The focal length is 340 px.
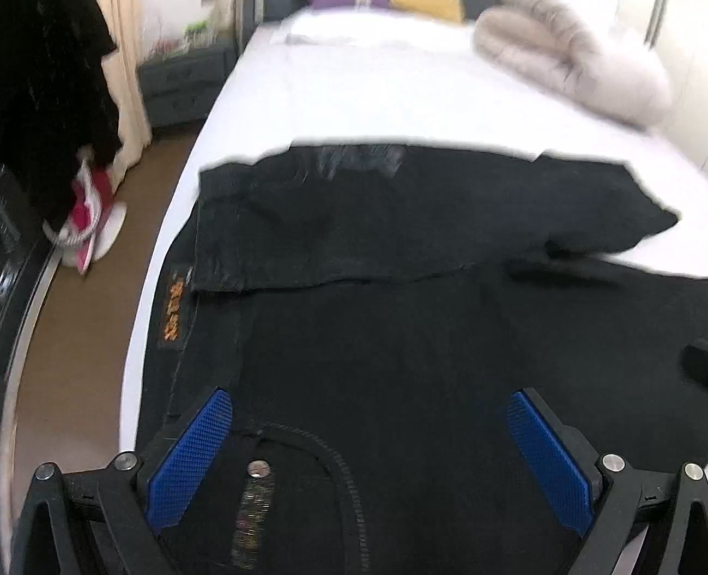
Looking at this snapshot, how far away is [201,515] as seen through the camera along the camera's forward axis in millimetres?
126

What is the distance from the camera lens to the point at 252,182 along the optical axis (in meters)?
0.31

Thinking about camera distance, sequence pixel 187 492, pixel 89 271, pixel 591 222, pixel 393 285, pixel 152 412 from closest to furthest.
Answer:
1. pixel 187 492
2. pixel 152 412
3. pixel 393 285
4. pixel 591 222
5. pixel 89 271

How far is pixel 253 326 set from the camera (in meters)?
0.22

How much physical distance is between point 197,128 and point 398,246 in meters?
1.88

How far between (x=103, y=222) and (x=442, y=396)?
1448mm

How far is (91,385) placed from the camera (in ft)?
2.51

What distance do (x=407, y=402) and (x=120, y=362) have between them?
1003 mm

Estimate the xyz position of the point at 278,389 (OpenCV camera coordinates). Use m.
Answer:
(-0.045, 0.060, 0.187)

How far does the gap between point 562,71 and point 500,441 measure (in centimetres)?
119.7

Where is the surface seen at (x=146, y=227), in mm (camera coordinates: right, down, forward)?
(-856, -257, 1173)

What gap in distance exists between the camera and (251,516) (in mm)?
133

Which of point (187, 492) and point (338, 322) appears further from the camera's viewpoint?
point (338, 322)

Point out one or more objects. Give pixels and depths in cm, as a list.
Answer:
- back pocket [282, 510]: 13.5 cm

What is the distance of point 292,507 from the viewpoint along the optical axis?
13.6cm

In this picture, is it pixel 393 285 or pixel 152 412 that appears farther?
pixel 393 285

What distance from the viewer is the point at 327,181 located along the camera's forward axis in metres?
0.33

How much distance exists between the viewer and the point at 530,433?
0.09 meters
